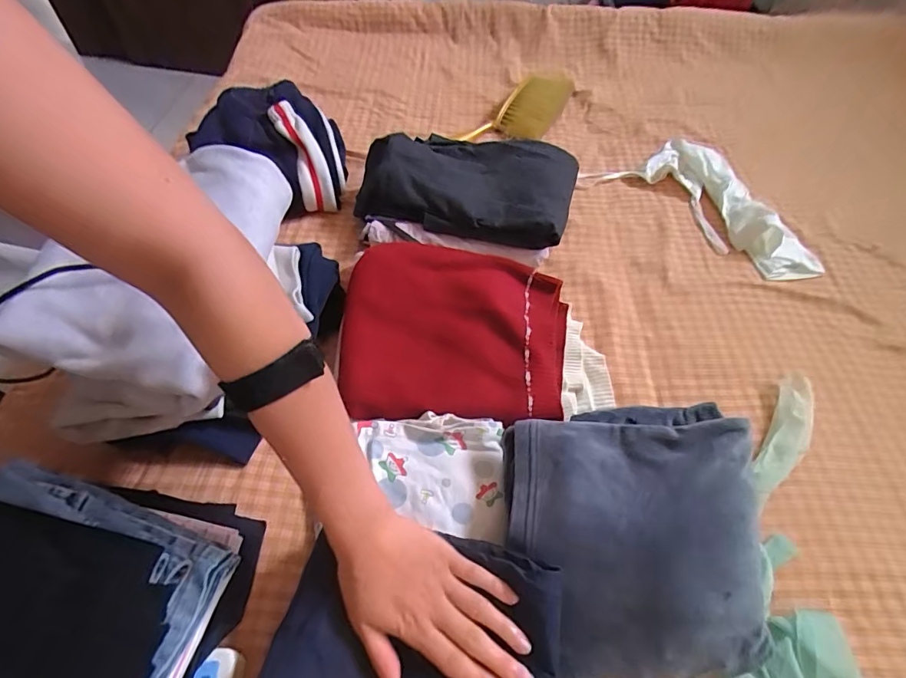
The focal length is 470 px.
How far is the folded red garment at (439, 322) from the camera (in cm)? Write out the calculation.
Endpoints: (340, 329), (566, 329)
Physical size ~ 26.3 cm
Apparent size = 566 - 340 = 226 px
Depth = focal length * physical size / apparent size = 470 * 26.3 / 226 = 54.7 cm
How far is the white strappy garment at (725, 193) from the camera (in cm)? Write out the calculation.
Endpoints: (605, 172), (817, 277)
Physical size ~ 38.2 cm
Apparent size = sqrt((817 - 605)**2 + (277 - 172)**2) = 237 px
Depth = focal length * physical size / apparent size = 470 * 38.2 / 237 = 75.8 cm
